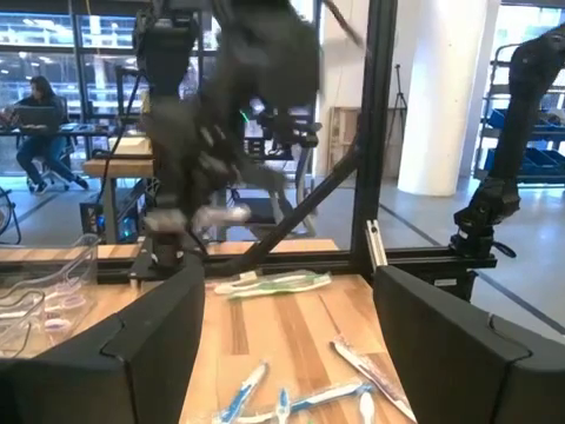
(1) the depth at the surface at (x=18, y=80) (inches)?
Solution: 148.9 inches
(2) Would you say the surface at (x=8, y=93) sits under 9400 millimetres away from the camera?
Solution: yes
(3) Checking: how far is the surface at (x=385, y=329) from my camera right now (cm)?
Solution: 9.9 centimetres
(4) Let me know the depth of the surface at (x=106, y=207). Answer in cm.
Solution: 189.5 centimetres
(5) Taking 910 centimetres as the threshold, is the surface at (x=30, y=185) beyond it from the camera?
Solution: no
